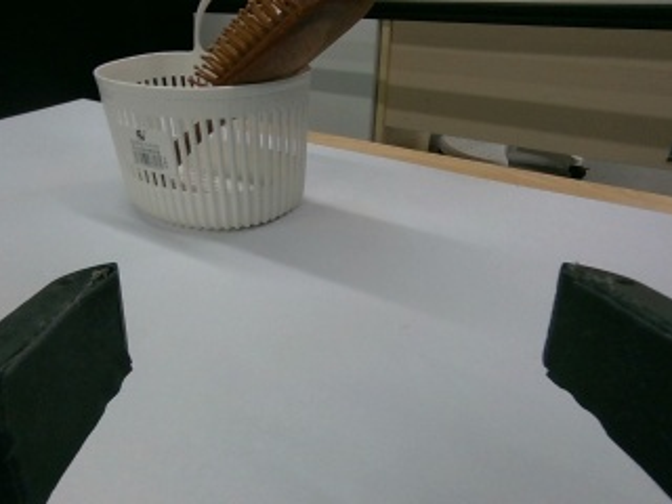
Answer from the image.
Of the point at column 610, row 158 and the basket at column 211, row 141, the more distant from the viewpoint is the point at column 610, row 158.
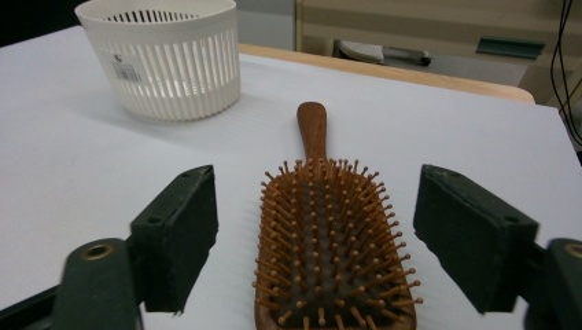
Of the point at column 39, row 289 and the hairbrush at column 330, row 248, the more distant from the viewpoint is the point at column 39, row 289.
